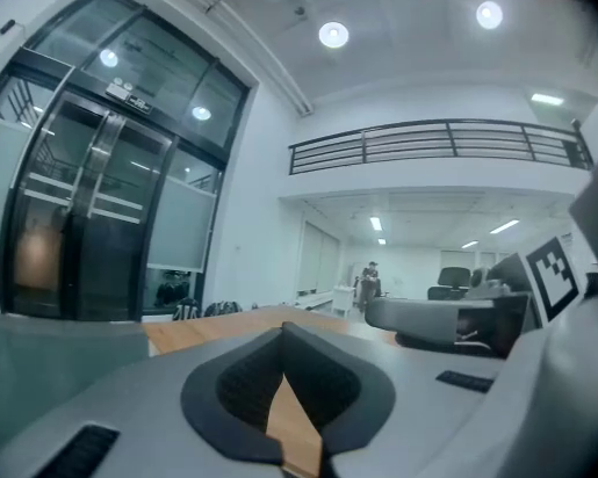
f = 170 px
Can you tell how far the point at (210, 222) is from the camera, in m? roughly 2.47 meters
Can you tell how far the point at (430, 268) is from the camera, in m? roughly 5.41 meters
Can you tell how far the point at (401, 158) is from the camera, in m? roughly 2.56 meters
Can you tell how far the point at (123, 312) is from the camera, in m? roughly 1.39 meters
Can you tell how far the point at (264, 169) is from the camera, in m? roughly 3.02 meters
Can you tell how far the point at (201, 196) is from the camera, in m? roughly 2.32 meters
